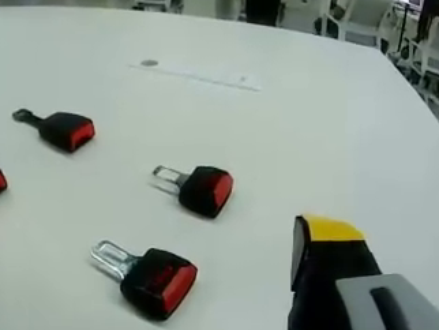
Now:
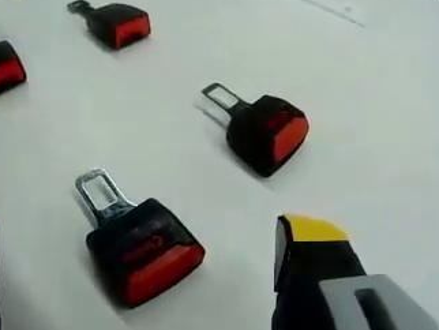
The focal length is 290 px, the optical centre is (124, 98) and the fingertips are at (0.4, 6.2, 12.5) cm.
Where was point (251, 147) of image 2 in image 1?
[198, 202]
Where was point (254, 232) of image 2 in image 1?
[219, 256]
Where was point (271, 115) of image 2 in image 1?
[206, 178]
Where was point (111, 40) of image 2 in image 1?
[66, 145]
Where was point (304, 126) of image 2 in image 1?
[230, 180]
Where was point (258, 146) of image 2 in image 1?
[203, 200]
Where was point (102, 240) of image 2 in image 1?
[133, 279]
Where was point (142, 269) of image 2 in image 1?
[165, 289]
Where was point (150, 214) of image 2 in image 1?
[157, 255]
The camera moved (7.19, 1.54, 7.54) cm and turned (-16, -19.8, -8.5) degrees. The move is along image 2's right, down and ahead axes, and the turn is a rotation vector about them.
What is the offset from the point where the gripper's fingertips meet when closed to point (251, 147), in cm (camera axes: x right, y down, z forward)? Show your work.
In image 1: (198, 202)
Lens distortion: too large to triangulate
Estimated depth ≈ 18.1 cm
Right of the camera ≈ 8.6 cm
Down from the camera ≈ 3.4 cm
From the fingertips = (right, down, depth) − fingertips = (8.6, 3.4, 18.1) − (0.4, 6.2, 12.5) = (8.2, -2.8, 5.6) cm
Between the fingers? no
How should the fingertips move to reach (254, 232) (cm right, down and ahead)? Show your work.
In image 1: (219, 256)
Lens distortion: too large to triangulate
Estimated depth ≈ 15.1 cm
Right of the camera ≈ 8.0 cm
Down from the camera ≈ 8.2 cm
From the fingertips = (right, down, depth) − fingertips = (8.0, 8.2, 15.1) − (0.4, 6.2, 12.5) = (7.6, 2.0, 2.6) cm
Between the fingers? no
